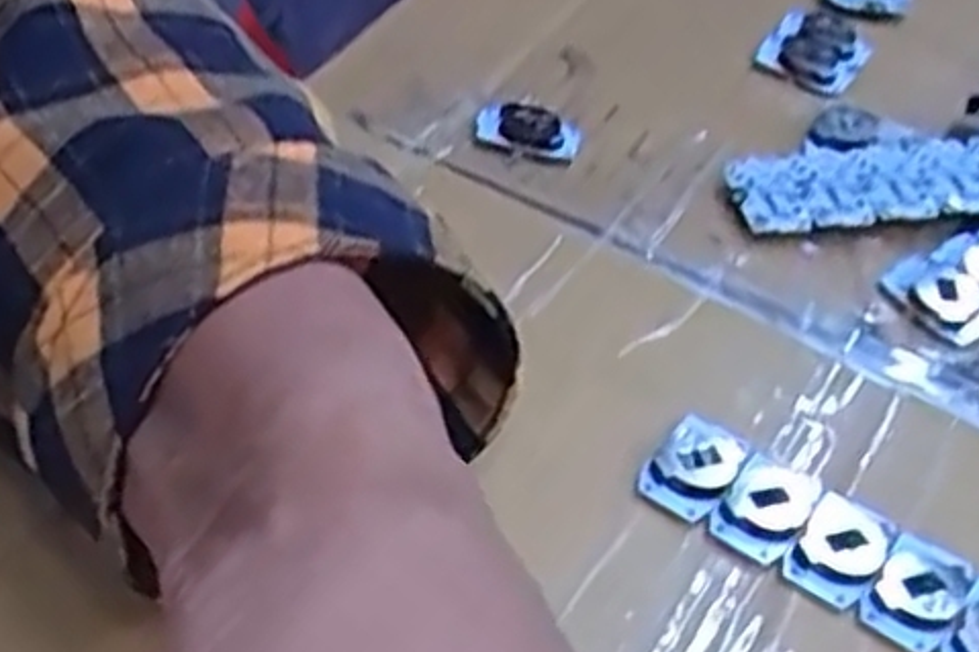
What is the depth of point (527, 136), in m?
0.369
